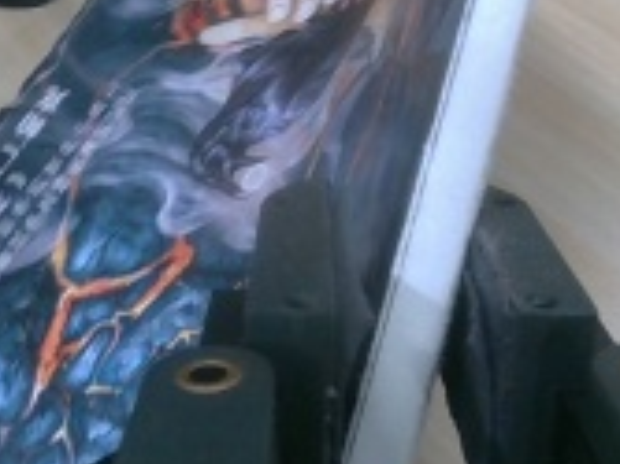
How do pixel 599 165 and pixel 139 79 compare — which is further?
pixel 139 79

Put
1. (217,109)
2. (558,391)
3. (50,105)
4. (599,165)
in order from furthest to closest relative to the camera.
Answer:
1. (50,105)
2. (217,109)
3. (599,165)
4. (558,391)

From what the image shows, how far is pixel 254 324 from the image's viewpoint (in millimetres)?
73

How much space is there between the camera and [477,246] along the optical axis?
8.5 centimetres

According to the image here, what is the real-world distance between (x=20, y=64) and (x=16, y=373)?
10.9 centimetres

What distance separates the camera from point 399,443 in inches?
3.11

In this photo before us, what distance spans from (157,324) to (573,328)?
0.119 m

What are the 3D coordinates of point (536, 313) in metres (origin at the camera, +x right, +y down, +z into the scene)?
(0.020, 0.007, 0.072)

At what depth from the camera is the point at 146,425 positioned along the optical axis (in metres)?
0.062

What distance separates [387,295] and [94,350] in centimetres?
11.3

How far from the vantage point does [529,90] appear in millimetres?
191

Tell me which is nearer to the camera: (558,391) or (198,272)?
(558,391)

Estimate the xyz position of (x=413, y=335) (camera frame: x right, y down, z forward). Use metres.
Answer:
(0.010, 0.010, 0.080)

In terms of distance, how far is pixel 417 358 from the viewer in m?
0.080

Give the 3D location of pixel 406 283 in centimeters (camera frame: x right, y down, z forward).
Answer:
(0.9, 0.5, 8.0)

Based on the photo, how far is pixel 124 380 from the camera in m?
0.172

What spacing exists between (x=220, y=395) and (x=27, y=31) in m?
0.218

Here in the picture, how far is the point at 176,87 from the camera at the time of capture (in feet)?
0.687

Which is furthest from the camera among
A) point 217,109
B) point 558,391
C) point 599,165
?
point 217,109

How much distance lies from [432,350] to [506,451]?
0.012 metres

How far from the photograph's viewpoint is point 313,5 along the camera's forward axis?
7.91 inches

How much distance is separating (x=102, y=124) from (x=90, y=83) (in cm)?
1.8

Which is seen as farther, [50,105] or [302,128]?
[50,105]
